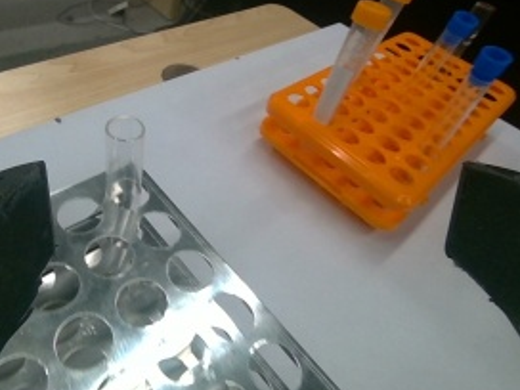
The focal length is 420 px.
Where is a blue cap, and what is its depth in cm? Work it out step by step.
Position in the image: (494, 58)
Edge pixels: (476, 55), (499, 75)
Span in the image = sqrt((499 - 476)^2 + (75 - 55)^2) = 30 px
Actual span: about 1.7 cm
Depth = focal length * actual span / span in the image = 420 * 1.7 / 30 = 23.8 cm
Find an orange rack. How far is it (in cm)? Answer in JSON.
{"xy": [366, 155], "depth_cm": 28.8}
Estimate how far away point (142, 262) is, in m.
0.16
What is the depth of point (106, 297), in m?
0.15
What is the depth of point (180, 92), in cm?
37.0
